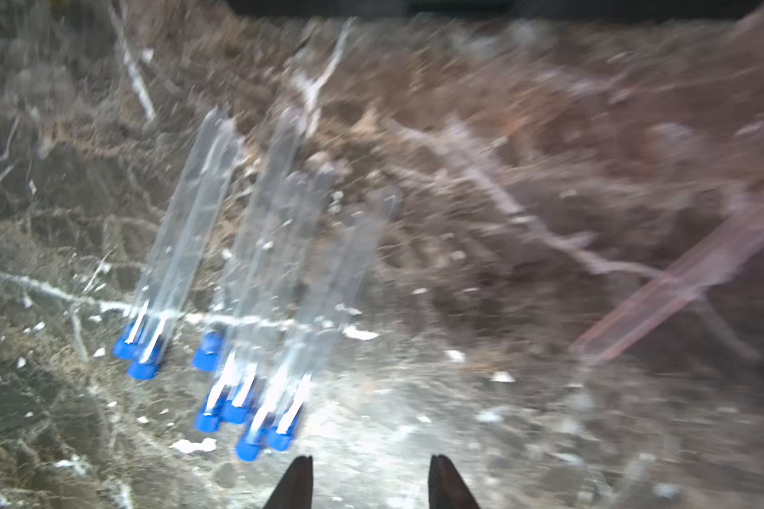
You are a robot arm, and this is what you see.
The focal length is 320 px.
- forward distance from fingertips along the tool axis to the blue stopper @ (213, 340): 10.7 centimetres
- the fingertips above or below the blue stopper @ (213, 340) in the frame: below
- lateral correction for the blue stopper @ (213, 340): left
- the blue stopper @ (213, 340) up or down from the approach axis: down
